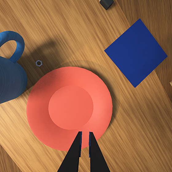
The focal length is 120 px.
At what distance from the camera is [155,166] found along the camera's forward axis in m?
0.248

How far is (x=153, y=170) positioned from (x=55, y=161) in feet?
0.667

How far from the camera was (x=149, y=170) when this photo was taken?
9.72 inches

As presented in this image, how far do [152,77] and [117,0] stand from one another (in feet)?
0.526

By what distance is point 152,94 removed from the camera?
9.44 inches

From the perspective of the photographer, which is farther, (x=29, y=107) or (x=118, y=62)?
(x=118, y=62)

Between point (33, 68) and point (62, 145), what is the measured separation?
14.0cm

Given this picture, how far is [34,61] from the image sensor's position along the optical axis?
7.93 inches

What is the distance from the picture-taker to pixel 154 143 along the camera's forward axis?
246 mm

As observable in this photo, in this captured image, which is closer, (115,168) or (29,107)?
(29,107)

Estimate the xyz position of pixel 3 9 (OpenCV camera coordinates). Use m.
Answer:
(-0.133, -0.123, 0.191)

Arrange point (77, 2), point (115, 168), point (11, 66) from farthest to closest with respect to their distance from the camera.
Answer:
point (115, 168), point (77, 2), point (11, 66)

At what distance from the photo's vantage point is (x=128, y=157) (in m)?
0.238

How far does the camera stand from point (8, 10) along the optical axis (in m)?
0.192

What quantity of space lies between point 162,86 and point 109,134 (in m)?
0.146

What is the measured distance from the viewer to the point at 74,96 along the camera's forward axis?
0.692 ft

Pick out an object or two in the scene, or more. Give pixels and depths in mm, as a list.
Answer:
- plate (68,107): 210 mm
- nut (38,61): 200 mm
- tile (136,53): 227 mm

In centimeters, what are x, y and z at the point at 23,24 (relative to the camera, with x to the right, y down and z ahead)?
(-10.4, -10.1, 19.6)
